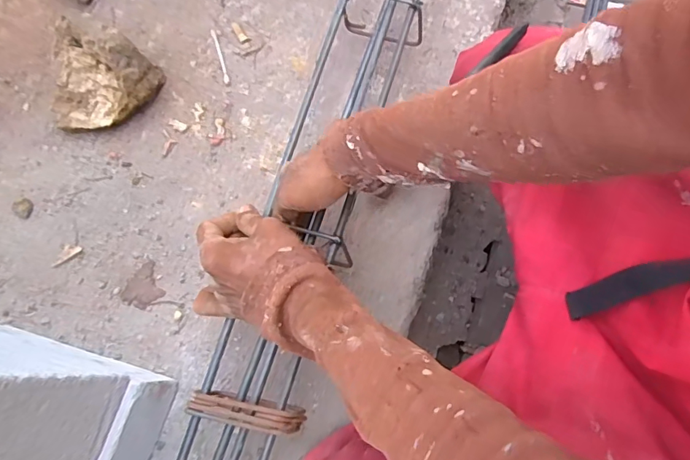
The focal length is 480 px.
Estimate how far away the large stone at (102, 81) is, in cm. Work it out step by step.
Opposite edges: (91, 25), (91, 131)
True size ~ 11.8 cm
Size in the image = 131 - 25 = 106 px
Depth = focal length * true size / size in the image = 480 * 11.8 / 106 = 53.4 cm
